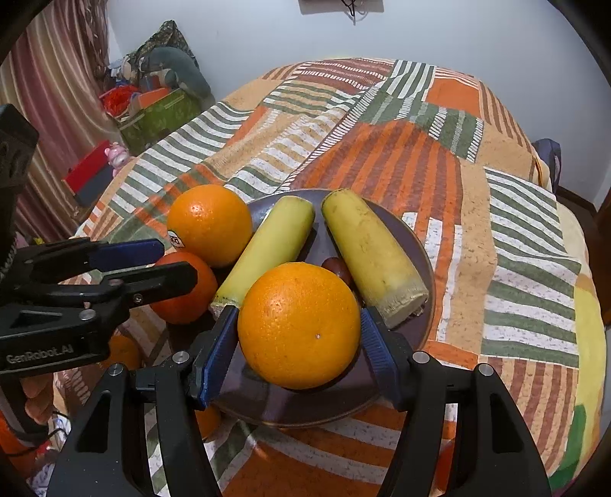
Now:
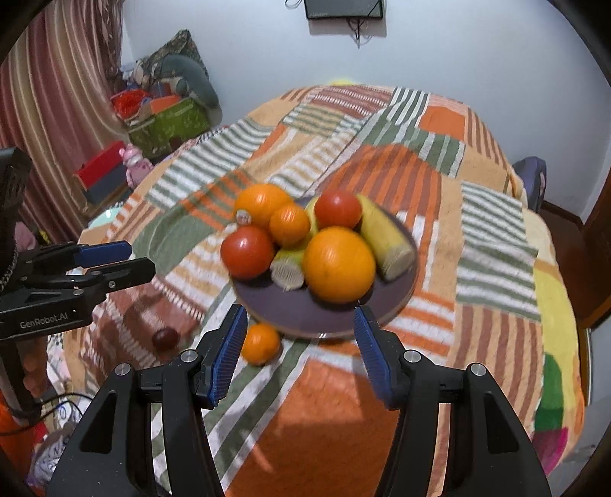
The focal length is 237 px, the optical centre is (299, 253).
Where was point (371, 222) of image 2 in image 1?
[359, 237]
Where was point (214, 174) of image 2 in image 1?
[179, 170]
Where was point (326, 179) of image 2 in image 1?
[307, 168]
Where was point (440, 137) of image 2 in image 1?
[453, 111]
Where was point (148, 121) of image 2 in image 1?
[138, 116]
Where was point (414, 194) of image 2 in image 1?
[425, 184]
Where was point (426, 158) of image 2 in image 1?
[438, 137]
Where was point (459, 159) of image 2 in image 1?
[478, 139]
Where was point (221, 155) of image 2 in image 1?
[189, 148]
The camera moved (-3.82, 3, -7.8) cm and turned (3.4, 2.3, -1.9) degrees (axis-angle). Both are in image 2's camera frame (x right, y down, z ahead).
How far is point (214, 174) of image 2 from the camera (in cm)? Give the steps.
Match in image 1: (179, 170)
Lens distortion: too large to triangulate
Depth ≈ 39.0 cm
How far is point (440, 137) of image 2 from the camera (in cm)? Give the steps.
Match in image 1: (453, 111)
Lens distortion: too large to triangulate
Depth ≈ 37.9 cm
